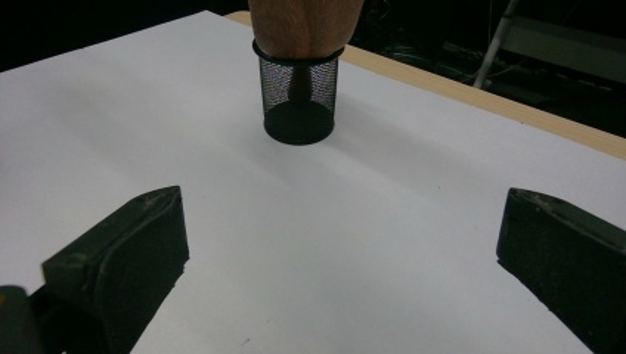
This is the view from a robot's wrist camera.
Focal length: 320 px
Measured in 3D, the distance from the point at x=492, y=152 to the hairbrush seen at x=303, y=25 is 24.6cm.
The depth of the hairbrush seen at x=303, y=25 is 23.6cm.
From the viewpoint of this photo, the point at x=30, y=157 is 32.9cm away.
From the look of it, the point at x=353, y=204 is 29.5cm from the camera.
Seen from the camera, the point at x=201, y=96 lies at a depth of 41.6cm.
